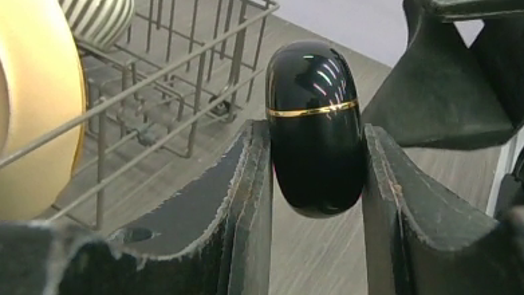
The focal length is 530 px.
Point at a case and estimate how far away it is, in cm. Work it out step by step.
Position in the image: (315, 128)
Edge pixels: (307, 40), (324, 218)
Size in pixels = sqrt((324 - 307)**2 + (218 - 40)**2) = 179 px
Physical size ~ 4.3 cm
Distance = focal length * physical size / size in pixels = 530 * 4.3 / 179 = 12.7 cm
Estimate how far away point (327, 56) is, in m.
0.125
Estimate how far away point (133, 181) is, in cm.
49.1
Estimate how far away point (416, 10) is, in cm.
28.4
